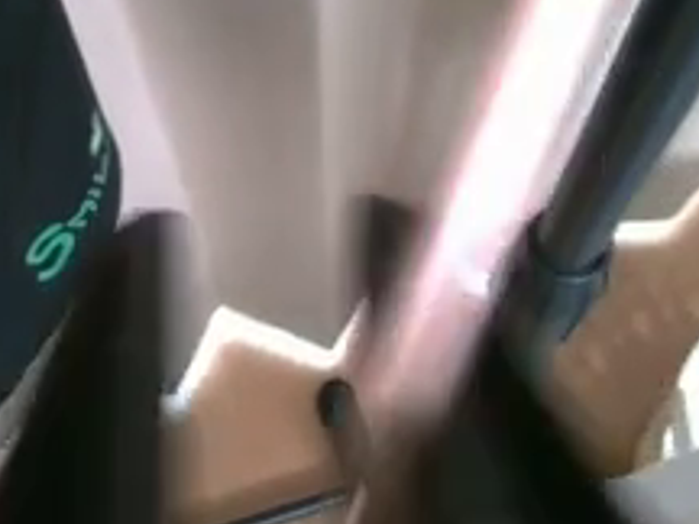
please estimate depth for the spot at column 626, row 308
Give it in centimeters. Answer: 124.8cm.
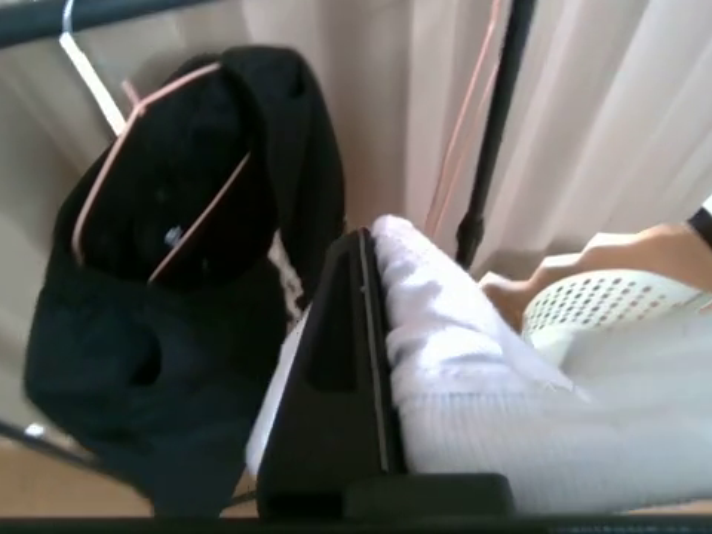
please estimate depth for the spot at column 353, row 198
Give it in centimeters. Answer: 96.4cm.
